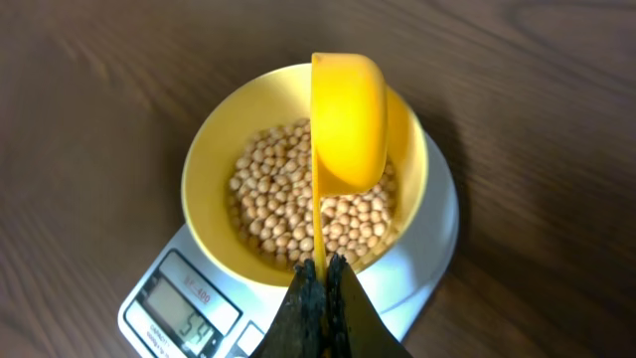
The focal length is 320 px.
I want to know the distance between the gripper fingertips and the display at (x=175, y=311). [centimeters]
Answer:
approx. 14.6 cm
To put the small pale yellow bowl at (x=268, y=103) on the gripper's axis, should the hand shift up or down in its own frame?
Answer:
up
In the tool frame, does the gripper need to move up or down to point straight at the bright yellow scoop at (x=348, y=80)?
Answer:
up
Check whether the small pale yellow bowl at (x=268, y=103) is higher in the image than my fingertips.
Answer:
yes
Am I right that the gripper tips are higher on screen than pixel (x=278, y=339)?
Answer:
yes
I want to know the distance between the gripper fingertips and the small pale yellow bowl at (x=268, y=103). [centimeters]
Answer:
approx. 12.3 cm
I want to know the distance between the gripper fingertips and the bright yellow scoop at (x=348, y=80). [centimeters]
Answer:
approx. 7.6 cm
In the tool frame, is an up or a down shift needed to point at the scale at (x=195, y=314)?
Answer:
down
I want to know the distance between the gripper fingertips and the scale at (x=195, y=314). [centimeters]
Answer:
approx. 13.5 cm
